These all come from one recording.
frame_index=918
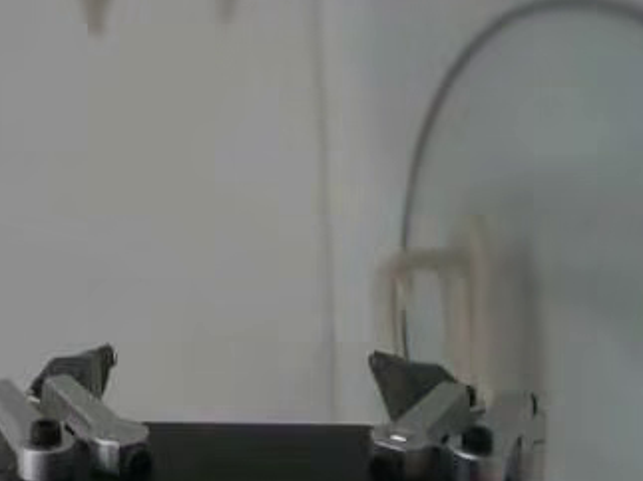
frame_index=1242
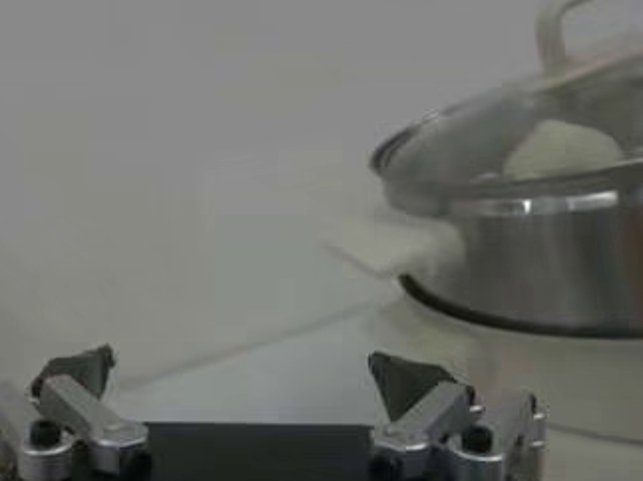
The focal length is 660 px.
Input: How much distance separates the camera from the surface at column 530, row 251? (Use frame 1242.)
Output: 299 millimetres.
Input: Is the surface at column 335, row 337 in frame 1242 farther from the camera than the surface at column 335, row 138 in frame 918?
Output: Yes.
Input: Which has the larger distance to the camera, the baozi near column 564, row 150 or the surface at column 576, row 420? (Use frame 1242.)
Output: The baozi near column 564, row 150.
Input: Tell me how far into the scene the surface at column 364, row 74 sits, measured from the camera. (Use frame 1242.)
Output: 676 millimetres.
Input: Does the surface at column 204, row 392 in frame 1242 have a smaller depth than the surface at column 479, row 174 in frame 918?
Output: No.
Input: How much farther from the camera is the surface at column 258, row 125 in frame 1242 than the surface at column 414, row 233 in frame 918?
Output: 263 millimetres.
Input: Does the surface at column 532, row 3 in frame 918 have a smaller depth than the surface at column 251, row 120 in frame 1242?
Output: Yes.
